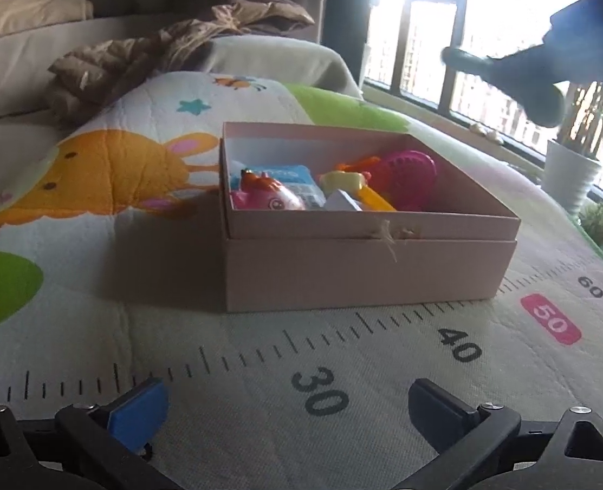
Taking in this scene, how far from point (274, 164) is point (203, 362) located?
0.234 metres

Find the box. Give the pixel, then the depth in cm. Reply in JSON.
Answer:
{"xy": [366, 230], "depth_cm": 23.0}

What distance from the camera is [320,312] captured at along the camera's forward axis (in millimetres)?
253

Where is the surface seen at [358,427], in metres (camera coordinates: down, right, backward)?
(0.088, 0.028, -0.182)

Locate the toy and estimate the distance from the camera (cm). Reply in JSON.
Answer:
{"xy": [501, 73], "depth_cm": 16.5}

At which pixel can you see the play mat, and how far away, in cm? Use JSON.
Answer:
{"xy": [231, 360], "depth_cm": 21.2}

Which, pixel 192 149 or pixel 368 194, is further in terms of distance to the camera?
pixel 192 149

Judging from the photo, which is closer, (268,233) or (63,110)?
(268,233)

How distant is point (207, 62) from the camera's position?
2.146 feet

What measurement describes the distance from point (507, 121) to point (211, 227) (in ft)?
9.134

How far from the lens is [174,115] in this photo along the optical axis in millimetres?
497

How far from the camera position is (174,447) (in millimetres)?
161

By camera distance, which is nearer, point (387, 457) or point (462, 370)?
point (387, 457)

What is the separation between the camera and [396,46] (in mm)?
3268

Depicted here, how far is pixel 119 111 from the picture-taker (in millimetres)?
502

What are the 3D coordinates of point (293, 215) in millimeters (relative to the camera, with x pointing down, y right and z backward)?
(-16, -4, -218)

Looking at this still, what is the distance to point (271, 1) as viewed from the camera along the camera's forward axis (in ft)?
2.894

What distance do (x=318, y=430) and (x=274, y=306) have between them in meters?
0.087

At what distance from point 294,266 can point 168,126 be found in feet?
1.090

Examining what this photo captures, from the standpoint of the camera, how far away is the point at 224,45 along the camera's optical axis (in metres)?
0.666
